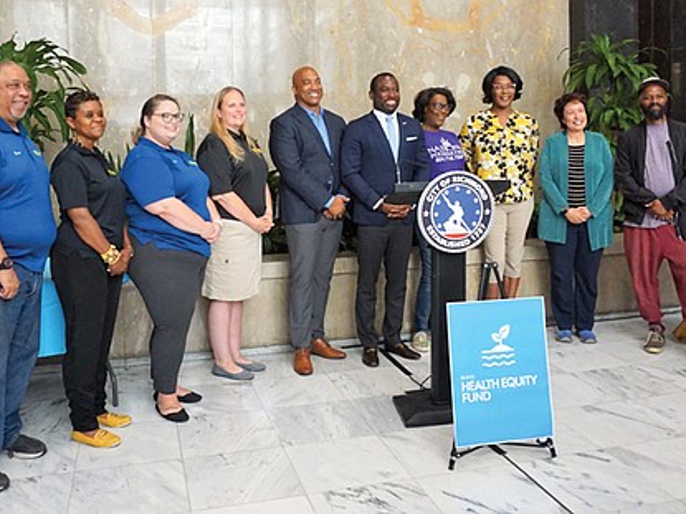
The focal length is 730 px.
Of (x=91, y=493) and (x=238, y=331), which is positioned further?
(x=238, y=331)

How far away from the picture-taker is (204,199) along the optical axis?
363 cm

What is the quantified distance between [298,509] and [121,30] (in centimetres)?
409

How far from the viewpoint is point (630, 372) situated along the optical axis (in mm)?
4361

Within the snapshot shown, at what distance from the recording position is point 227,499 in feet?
9.02

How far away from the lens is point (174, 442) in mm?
3340

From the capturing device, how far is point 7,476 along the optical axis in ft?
9.56

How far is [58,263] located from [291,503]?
1.47m

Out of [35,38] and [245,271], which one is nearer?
[245,271]

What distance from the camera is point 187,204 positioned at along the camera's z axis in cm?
355

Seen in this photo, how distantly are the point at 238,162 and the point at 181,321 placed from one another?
98 cm

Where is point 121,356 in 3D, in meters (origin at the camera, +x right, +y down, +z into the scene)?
(-1.44, 0.65, 4.68)

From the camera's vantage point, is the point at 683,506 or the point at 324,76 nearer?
the point at 683,506

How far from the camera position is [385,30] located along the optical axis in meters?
6.11

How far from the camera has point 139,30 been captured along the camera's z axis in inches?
215

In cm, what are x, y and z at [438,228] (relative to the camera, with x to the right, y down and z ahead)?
(43, -13, 328)

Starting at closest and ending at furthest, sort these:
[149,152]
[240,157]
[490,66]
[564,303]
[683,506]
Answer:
[683,506]
[149,152]
[240,157]
[564,303]
[490,66]

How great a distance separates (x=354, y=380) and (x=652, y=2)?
16.2ft

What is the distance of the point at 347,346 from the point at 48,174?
256 centimetres

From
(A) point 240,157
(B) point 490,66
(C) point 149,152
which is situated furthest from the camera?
(B) point 490,66

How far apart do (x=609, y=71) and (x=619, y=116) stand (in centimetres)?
41

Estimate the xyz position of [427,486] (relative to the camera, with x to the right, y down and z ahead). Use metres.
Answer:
(0.33, 0.90, 2.86)

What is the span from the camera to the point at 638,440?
131 inches
